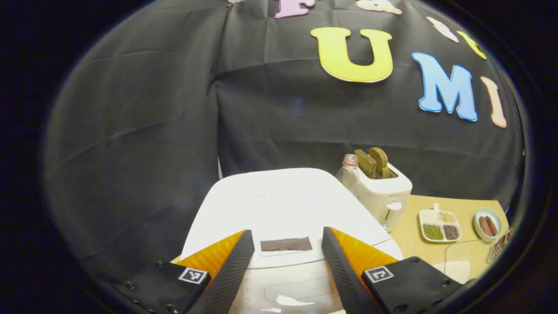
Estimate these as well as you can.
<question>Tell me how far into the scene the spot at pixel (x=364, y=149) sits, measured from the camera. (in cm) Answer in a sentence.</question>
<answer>Measured from the camera, the spot at pixel (x=364, y=149) is 58.8 cm away.</answer>
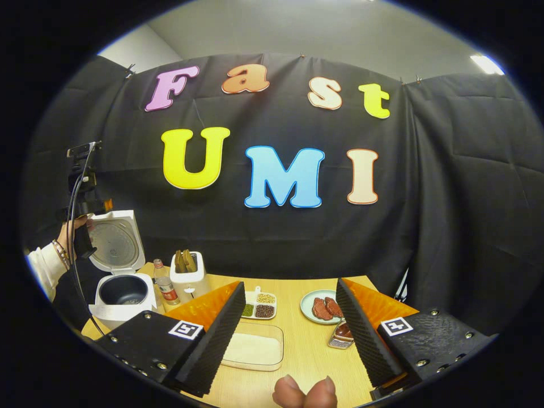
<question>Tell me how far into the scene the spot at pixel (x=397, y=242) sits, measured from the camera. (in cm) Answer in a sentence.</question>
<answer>Measured from the camera, the spot at pixel (x=397, y=242) is 78.5 cm away.</answer>
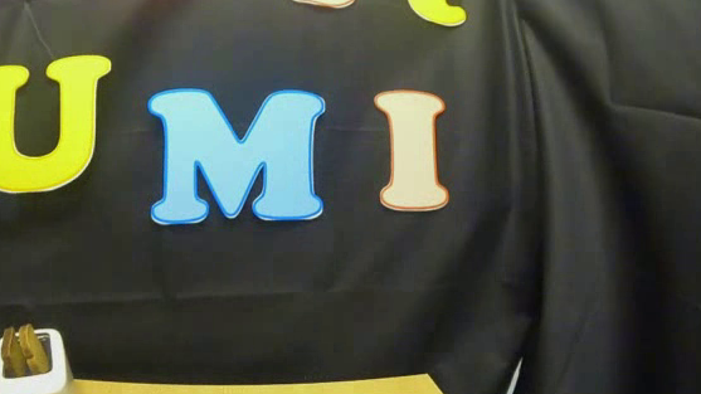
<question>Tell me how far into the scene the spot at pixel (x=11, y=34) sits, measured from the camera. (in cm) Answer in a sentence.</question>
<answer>Measured from the camera, the spot at pixel (x=11, y=34) is 54.0 cm away.</answer>
